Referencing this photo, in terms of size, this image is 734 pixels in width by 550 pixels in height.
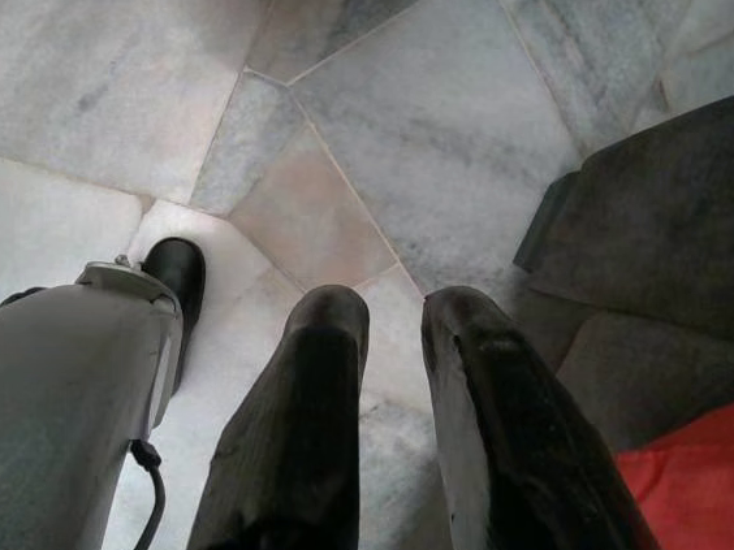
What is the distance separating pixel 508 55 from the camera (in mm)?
671

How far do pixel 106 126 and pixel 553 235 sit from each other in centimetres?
52.9

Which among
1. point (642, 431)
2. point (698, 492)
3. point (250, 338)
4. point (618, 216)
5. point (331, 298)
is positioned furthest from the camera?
point (250, 338)

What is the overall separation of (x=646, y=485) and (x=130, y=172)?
57.3cm

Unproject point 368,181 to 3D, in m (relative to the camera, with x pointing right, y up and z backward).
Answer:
(0.001, 0.115, -0.651)

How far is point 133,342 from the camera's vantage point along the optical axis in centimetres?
21.6

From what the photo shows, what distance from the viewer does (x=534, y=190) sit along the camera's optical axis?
2.297ft

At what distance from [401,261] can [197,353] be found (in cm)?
27.5

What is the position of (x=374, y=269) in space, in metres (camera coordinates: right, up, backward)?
(0.007, 0.005, -0.664)

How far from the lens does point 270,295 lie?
64.1 cm

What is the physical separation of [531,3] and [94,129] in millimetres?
556

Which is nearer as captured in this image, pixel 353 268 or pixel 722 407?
pixel 722 407

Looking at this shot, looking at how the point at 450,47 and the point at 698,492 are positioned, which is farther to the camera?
the point at 450,47

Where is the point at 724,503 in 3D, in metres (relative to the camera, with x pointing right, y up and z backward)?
(0.173, -0.111, -0.257)

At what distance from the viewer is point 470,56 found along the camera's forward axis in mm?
660

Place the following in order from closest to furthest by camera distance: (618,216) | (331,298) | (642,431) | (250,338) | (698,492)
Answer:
(331,298) → (698,492) → (642,431) → (618,216) → (250,338)

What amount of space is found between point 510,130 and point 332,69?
0.794 feet

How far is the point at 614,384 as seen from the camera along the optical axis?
397mm

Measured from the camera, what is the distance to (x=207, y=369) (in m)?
0.63

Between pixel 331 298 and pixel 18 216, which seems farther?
pixel 18 216

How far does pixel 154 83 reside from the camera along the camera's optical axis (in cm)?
59.0

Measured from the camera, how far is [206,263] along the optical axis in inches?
24.51

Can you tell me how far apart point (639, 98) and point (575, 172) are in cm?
16.8
